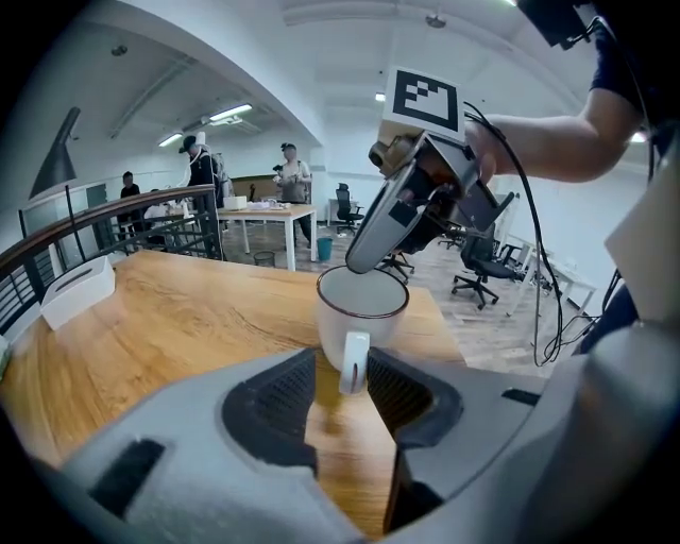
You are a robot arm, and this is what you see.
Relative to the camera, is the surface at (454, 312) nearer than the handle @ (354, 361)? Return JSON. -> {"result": false}
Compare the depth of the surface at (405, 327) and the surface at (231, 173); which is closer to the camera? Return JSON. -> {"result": "surface at (405, 327)"}
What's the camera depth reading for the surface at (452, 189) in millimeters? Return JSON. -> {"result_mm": 116}
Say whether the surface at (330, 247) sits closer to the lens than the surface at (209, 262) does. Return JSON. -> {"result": false}
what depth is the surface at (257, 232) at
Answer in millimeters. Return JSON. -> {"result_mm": 3300}
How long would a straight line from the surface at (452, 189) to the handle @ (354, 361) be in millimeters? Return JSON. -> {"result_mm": 160}
